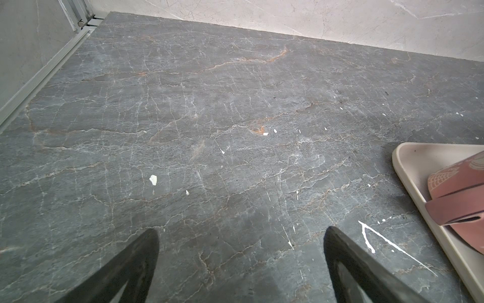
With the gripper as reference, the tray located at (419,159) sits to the right.
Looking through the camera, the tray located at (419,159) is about 21.4 centimetres away.
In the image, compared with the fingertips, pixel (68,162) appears higher.
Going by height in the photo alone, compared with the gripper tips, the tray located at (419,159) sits higher.
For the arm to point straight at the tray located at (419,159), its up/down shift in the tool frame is 2.5 centimetres down.
